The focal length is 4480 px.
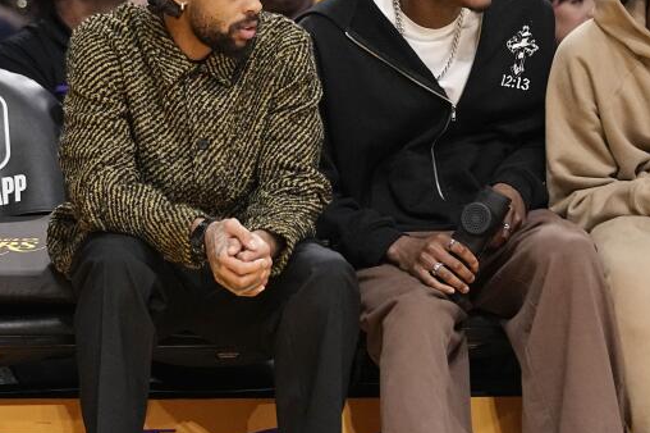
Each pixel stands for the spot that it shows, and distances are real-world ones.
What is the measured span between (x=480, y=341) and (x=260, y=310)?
0.75 meters

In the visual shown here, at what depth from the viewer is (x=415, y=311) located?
34.6ft

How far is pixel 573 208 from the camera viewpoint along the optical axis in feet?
37.1

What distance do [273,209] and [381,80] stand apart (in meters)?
1.14

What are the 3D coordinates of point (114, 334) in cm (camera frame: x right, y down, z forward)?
(-47, 27, 1005)

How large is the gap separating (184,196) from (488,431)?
1016 mm

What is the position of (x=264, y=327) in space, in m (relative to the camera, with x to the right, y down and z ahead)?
(-0.14, 0.26, 10.48)

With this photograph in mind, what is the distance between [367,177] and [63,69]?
141 cm

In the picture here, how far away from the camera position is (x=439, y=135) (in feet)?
37.8

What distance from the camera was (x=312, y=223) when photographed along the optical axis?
34.5 feet

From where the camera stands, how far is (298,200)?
1051 cm

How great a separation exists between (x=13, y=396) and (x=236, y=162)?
843 millimetres

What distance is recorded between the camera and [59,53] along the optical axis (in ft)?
42.0

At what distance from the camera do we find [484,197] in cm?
1090

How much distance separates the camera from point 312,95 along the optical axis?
1087 centimetres

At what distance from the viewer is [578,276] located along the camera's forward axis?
1055cm

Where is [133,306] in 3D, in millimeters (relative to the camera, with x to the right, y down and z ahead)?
(-431, 204, 10112)

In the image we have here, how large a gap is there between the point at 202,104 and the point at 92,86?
28 centimetres
